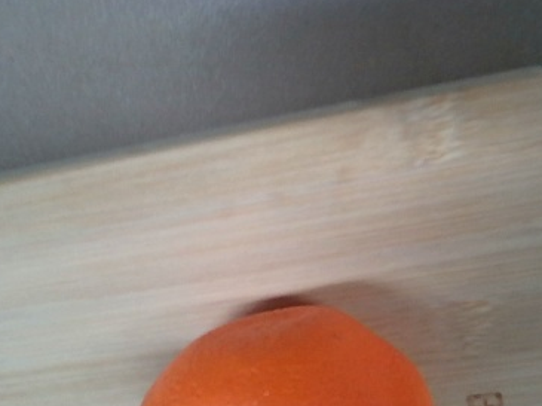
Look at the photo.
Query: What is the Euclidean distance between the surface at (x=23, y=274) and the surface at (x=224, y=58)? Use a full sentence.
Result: The distance separating the surface at (x=23, y=274) and the surface at (x=224, y=58) is roughly 0.084 m.
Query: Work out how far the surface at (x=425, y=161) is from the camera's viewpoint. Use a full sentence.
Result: The z-distance from the camera to the surface at (x=425, y=161) is 0.141 m.
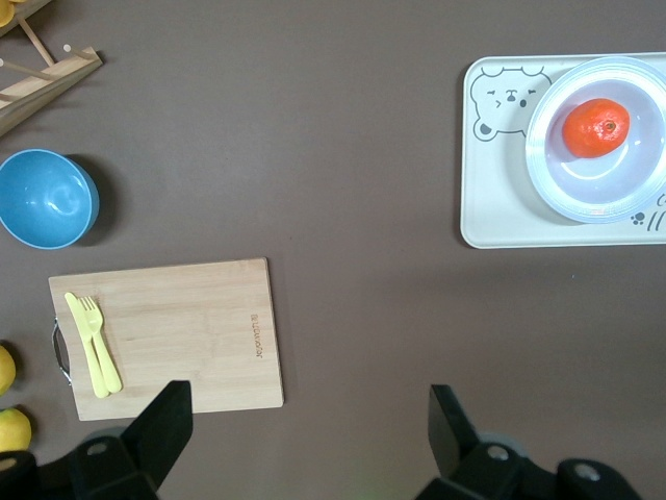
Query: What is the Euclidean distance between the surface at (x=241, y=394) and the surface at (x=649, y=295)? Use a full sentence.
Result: The distance separating the surface at (x=241, y=394) and the surface at (x=649, y=295) is roughly 0.649 m.
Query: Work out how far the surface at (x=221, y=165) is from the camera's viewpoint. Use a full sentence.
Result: The z-distance from the camera to the surface at (x=221, y=165) is 0.585 m.
